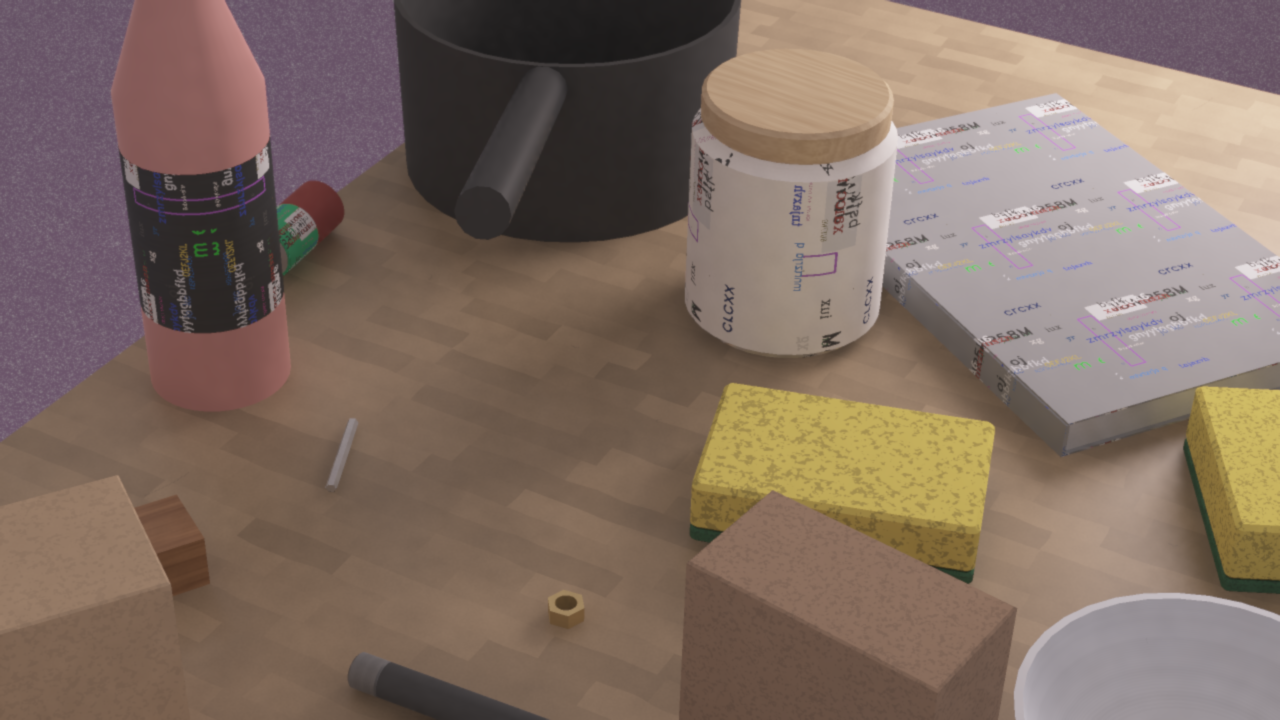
[request] If I'm looking through this camera, how far away is the battery at (x=307, y=220)?
[reply] I'd say 94.7 cm.
[request] Distance of the book at (x=1075, y=273) from the lens?
[reply] Somewhere near 93.3 cm.
[request] How far away does the spot at (x=753, y=116) sit from the point where this was shot?
[reply] About 84.8 cm from the camera.
[request] Please report the distance between the lens and the jar at (x=789, y=202).
[reply] The camera is 84.9 cm from the jar at (x=789, y=202).
[request] Estimate how far from the lens the spot at (x=620, y=597) is.
[reply] Somewhere near 76.9 cm.
[request] Estimate depth: the spot at (x=1184, y=697).
[reply] Roughly 72.3 cm.
[request] Which object has the greater depth, the spot at (x=900, y=182) or the spot at (x=1196, y=465)?
[reply] Looks like the spot at (x=900, y=182).
